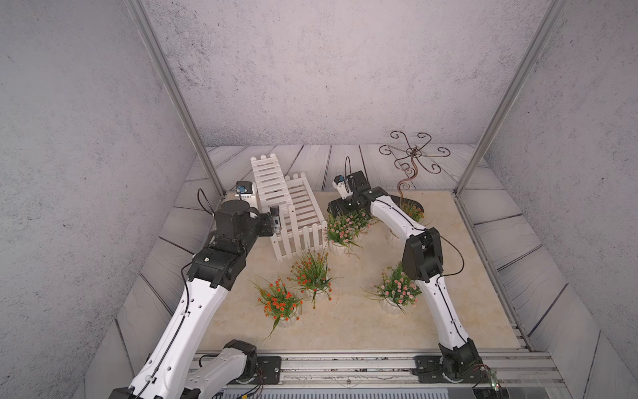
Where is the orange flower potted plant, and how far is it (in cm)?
(278, 305), 72.2 cm
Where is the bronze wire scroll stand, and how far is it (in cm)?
(412, 153), 92.5 cm
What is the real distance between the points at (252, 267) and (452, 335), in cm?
70.5
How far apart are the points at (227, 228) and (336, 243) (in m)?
0.522
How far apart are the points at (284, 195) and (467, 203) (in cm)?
90.8
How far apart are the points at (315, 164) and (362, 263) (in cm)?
49.3
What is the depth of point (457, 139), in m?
1.054
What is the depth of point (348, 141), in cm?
106.8
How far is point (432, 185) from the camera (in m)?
1.255
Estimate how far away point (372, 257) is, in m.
0.999
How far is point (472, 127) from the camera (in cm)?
101.4
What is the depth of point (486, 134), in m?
1.010
